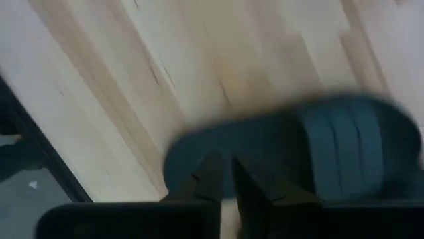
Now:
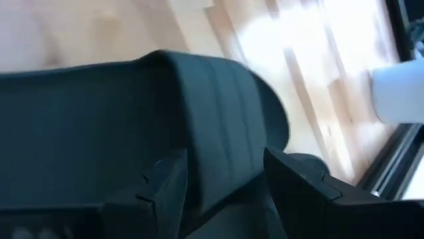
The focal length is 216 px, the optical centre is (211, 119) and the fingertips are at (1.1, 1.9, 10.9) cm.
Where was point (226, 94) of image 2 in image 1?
[345, 141]
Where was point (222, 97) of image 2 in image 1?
[339, 143]
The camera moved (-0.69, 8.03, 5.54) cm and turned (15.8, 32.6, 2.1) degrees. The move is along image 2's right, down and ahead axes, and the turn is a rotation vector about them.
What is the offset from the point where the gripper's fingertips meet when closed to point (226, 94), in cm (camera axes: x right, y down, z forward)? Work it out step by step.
Same point in image 1: (345, 141)
Lens distortion: small
Corrected for the turn = (345, 141) rotated by (-15.8, -32.6, -2.1) degrees = (212, 195)
Shift in y = 195 - 94 = 101 px
Pixels from centre = 195 - 119 = 76 px
Depth = (focal length * move down - pixels from centre * move ahead) / shift = (216 * 8.03 - 76 * 5.54) / 101 = (1734.48 - 421.04) / 101 = 1313.44 / 101 = 13.0 cm
Right of the camera = (x - centre x) * depth / focal length = (226 - 211) * 13.0 / 216 = 0.9 cm
Down from the camera = (y - centre y) * depth / focal length = (94 - 119) * 13.0 / 216 = -1.5 cm
From the fingertips = (right, down, depth) - fingertips = (0.9, -1.5, 13.0) - (1.1, 1.9, 10.9) = (-0.2, -3.4, 2.1) cm
If I closed now, would that point be between the fingertips? no
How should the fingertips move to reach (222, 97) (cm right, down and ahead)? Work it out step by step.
Same point in image 1: (339, 143)
Lens distortion: small
Corrected for the turn = (339, 143) rotated by (-15.8, -32.6, -2.1) degrees = (208, 198)
Shift in y = 198 - 97 = 101 px
Pixels from centre = 198 - 119 = 79 px
Depth = (focal length * move down - pixels from centre * move ahead) / shift = (216 * 8.03 - 79 * 5.54) / 101 = (1734.48 - 437.66) / 101 = 1296.82 / 101 = 12.8 cm
Right of the camera = (x - centre x) * depth / focal length = (222 - 211) * 12.8 / 216 = 0.7 cm
Down from the camera = (y - centre y) * depth / focal length = (97 - 119) * 12.8 / 216 = -1.3 cm
From the fingertips = (right, down, depth) - fingertips = (0.7, -1.3, 12.8) - (1.1, 1.9, 10.9) = (-0.4, -3.2, 1.9) cm
If I closed now, would that point be between the fingertips? no
